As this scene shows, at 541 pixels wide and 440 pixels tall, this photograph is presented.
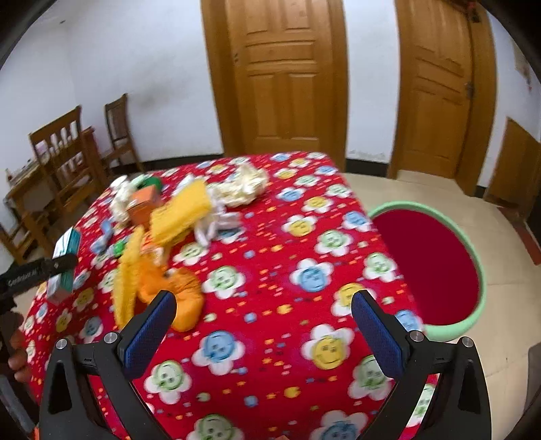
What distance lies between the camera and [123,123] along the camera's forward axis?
4.864 feet

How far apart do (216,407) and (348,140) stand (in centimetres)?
156.2

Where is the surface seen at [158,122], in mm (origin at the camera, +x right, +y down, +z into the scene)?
(-969, -991, 1521)

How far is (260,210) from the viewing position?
281 mm

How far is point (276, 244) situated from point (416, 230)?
0.921 ft

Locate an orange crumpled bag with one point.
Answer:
[179, 301]

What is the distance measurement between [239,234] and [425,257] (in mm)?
359

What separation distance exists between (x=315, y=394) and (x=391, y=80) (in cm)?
156.8

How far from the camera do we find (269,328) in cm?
16.0

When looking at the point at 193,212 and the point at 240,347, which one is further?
the point at 193,212

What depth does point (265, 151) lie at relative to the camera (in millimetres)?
1745

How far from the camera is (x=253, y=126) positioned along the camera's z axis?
1.62 metres

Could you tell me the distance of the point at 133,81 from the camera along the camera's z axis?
1.24 metres

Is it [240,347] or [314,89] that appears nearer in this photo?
[240,347]

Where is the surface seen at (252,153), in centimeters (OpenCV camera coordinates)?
(-12.2, -70.0, 179.0)

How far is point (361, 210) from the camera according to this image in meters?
0.26

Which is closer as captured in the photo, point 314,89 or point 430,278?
point 430,278

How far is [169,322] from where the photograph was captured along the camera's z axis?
0.10m

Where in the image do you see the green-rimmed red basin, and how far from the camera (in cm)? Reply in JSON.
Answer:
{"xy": [436, 267], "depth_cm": 30.5}
